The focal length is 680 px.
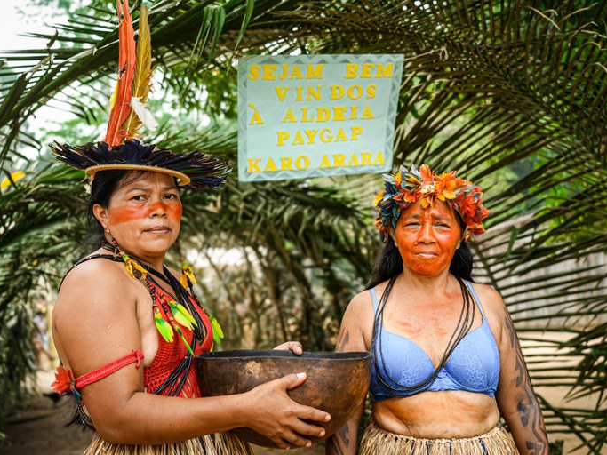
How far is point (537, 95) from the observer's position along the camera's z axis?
9.56 feet

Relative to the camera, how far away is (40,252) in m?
4.88

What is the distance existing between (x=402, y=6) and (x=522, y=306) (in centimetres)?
612

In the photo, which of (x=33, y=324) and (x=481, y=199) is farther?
(x=33, y=324)

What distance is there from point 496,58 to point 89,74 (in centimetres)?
169

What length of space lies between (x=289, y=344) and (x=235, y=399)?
433 mm

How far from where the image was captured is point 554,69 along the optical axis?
117 inches

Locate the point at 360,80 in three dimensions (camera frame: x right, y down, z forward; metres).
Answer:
(0.24, -0.61, 2.80)

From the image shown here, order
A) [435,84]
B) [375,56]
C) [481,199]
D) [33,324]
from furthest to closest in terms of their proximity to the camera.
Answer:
[33,324] > [435,84] > [375,56] > [481,199]

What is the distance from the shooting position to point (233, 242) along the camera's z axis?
657cm

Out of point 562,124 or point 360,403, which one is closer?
point 360,403

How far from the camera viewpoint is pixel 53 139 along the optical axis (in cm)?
188

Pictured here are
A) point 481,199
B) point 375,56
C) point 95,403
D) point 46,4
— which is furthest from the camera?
point 46,4

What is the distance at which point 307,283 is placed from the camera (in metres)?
6.61

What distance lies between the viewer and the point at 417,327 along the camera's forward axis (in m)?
2.22

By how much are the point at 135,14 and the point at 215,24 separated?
0.60 meters

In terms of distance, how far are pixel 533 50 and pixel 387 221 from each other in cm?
125

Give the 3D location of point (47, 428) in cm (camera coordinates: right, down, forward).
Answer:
(-284, 223, 751)

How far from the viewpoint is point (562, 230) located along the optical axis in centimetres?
304

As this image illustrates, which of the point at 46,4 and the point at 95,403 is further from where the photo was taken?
the point at 46,4

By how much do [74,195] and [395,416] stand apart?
2.74 meters

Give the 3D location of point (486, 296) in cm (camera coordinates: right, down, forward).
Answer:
(63, 24, 231)

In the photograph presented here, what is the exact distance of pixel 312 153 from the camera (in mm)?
2730
